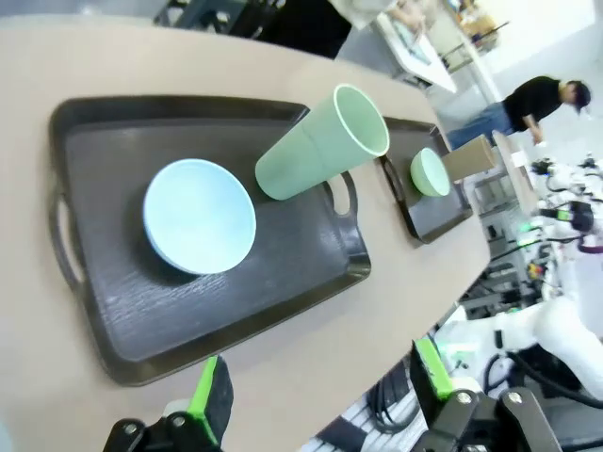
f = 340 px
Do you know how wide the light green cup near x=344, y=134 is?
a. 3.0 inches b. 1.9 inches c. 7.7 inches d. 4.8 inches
a. 3.0 inches
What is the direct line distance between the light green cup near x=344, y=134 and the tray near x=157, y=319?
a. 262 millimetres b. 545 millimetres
a. 262 millimetres
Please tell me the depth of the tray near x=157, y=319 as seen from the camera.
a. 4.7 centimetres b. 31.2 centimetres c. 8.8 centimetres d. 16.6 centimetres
b. 31.2 centimetres
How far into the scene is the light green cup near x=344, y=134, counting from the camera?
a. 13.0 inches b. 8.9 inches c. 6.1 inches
a. 13.0 inches
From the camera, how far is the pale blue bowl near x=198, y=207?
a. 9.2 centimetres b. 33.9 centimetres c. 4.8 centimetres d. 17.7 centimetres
b. 33.9 centimetres
